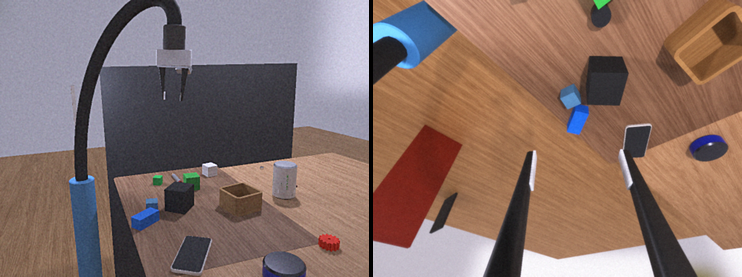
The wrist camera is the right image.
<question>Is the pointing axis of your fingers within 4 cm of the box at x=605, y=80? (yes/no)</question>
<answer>No.</answer>
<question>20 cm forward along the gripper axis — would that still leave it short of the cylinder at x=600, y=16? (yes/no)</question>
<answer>Yes.</answer>
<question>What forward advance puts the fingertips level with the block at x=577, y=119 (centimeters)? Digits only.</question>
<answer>29.1</answer>
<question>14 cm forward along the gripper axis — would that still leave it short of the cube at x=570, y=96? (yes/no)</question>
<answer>Yes.</answer>
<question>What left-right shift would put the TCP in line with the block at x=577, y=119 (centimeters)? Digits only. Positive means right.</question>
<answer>3.4</answer>
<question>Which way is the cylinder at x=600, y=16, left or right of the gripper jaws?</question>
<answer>right</answer>
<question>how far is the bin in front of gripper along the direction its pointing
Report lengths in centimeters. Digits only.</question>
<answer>30.2</answer>
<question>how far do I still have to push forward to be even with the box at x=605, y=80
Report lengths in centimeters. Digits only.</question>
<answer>24.5</answer>
